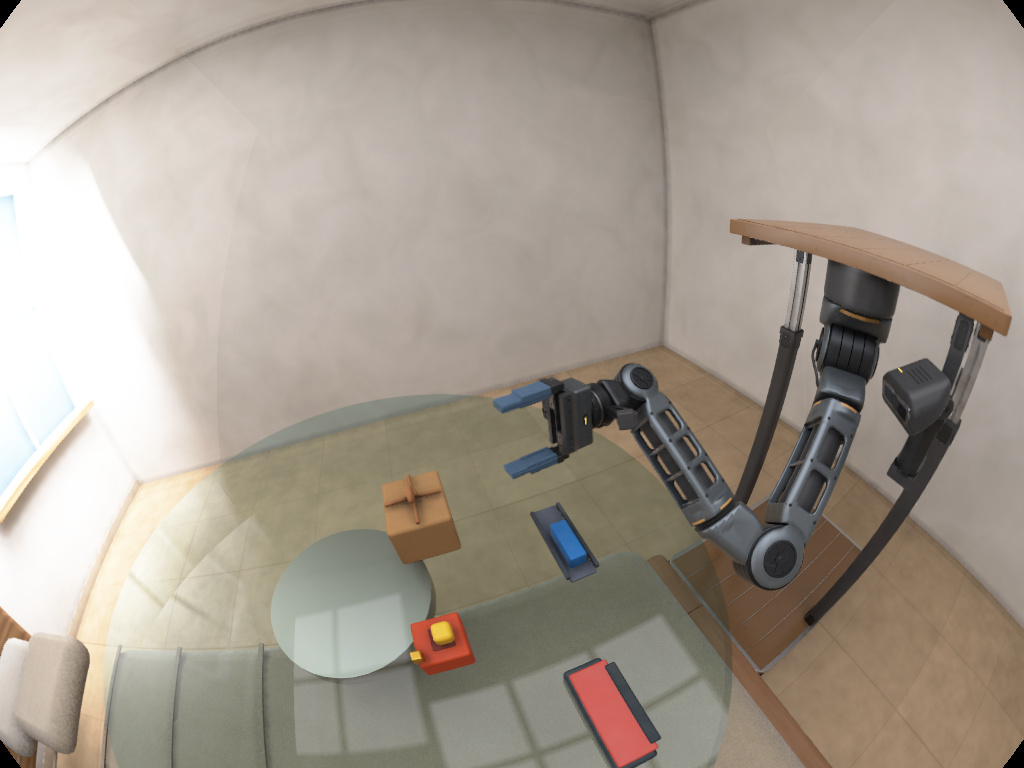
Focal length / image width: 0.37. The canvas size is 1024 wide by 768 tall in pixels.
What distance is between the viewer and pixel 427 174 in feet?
6.12

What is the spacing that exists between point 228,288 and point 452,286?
1.40 metres

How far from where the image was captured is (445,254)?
2.12m

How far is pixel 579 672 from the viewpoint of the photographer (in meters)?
0.41

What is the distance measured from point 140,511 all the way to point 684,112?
4.76 meters

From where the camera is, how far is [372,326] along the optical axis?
215.7 cm

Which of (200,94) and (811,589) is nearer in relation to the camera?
(811,589)

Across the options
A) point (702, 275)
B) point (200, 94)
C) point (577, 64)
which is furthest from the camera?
point (702, 275)

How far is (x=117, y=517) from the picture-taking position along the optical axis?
1.50m

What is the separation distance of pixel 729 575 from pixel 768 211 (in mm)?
1908

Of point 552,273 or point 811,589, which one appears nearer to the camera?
point 811,589

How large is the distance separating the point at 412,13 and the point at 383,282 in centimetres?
169.2

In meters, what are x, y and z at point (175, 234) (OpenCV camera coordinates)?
(-1.956, -0.869, 1.435)

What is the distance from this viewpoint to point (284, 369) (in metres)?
2.06

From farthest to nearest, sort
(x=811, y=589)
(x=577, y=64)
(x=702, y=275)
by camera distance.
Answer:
(x=702, y=275), (x=577, y=64), (x=811, y=589)

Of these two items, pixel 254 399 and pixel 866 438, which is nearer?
pixel 866 438

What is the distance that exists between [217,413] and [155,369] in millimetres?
558

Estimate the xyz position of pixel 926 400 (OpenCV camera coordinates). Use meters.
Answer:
(0.506, 0.020, 0.255)

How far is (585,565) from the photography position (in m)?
0.60

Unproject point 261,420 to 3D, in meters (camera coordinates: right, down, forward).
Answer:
(-1.684, 0.245, 2.132)

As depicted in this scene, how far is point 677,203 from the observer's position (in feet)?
7.68

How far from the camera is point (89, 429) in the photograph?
1.43 meters

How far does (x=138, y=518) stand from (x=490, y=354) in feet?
9.53
